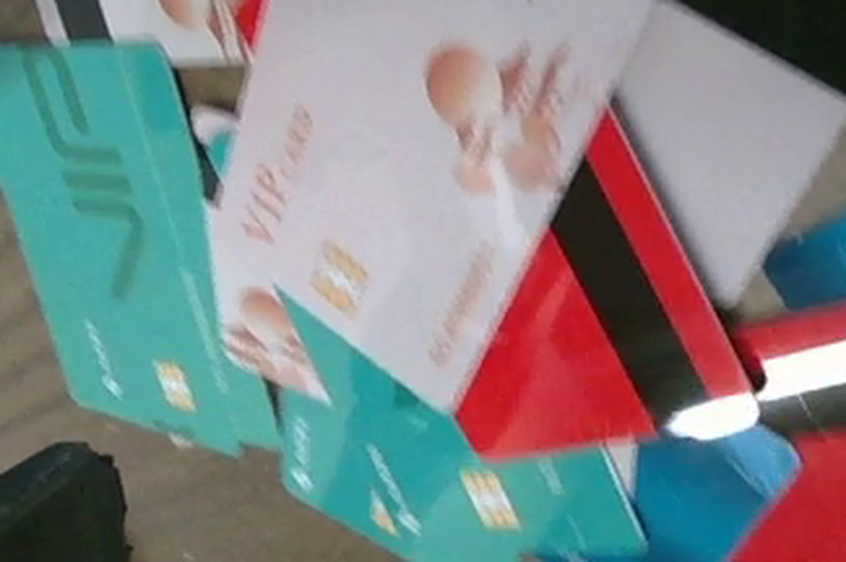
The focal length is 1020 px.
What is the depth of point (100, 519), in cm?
9.2
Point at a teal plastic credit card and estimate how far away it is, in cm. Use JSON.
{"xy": [373, 459], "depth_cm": 18.8}
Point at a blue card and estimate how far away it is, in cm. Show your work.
Position in the image: (704, 493)
Endpoints: (636, 478), (730, 556)
Size in the image = √((730 - 636)² + (556 - 478)²) = 122 px
Real size ≈ 1.8 cm
Distance from the camera = focal length · real size / size in the image = 1020 · 1.8 / 122 = 15.0 cm
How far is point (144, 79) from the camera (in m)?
0.182
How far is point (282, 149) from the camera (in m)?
0.168
